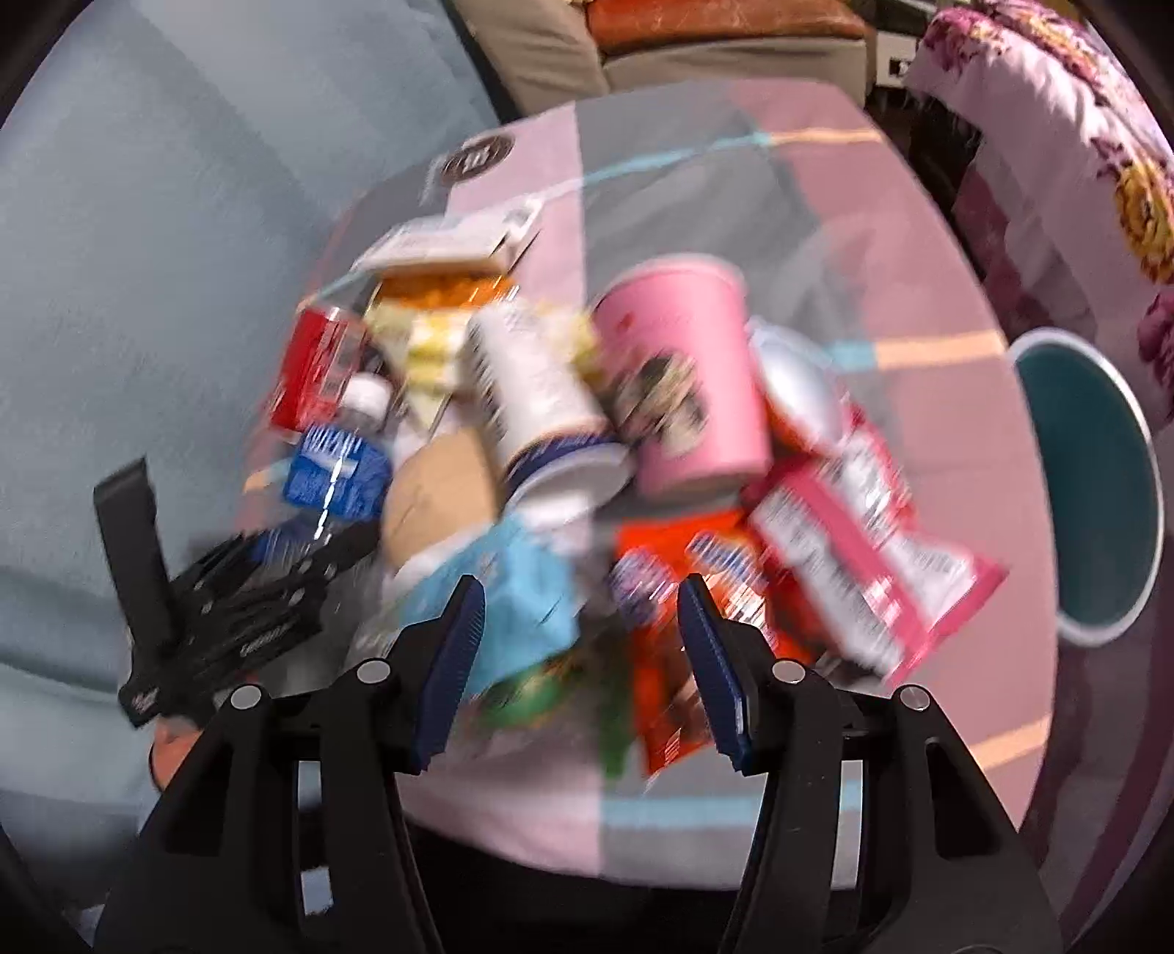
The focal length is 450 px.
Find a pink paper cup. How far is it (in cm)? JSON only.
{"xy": [670, 323], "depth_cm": 16.3}
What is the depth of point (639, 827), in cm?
16.3
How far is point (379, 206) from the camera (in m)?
0.410
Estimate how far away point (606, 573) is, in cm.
20.7
